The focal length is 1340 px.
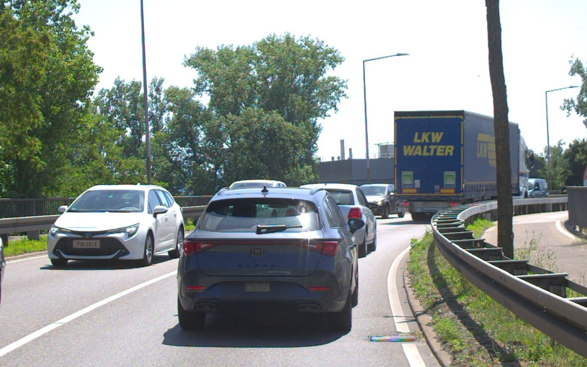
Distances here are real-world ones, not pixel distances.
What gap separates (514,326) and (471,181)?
36089 millimetres

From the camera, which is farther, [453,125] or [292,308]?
[453,125]

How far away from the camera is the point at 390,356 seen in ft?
38.1

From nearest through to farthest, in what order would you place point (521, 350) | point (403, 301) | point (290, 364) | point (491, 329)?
1. point (521, 350)
2. point (290, 364)
3. point (491, 329)
4. point (403, 301)

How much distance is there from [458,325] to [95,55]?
28.8 m

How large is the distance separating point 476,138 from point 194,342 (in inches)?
1436

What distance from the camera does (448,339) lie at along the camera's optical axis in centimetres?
1214

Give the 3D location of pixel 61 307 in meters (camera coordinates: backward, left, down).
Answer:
(-15.71, 2.74, 1.46)

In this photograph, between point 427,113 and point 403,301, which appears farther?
point 427,113

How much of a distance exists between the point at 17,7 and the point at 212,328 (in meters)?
28.6

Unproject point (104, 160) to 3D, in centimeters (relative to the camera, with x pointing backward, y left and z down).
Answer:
(-4804, 679, -83)

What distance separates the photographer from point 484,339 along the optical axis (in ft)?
37.4

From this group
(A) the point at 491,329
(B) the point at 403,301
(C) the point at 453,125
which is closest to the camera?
(A) the point at 491,329

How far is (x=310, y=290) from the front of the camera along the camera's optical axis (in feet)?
40.2

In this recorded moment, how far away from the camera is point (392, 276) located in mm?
20571

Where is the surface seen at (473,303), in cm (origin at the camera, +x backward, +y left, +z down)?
(-1460, -195, 129)

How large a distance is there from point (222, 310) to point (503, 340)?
104 inches

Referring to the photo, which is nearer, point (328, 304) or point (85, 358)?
point (85, 358)

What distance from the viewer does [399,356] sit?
38.0ft

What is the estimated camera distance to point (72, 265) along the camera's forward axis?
921 inches

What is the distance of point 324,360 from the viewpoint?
1137cm

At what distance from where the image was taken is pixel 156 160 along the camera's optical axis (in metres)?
48.7

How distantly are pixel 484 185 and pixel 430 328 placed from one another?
115 feet
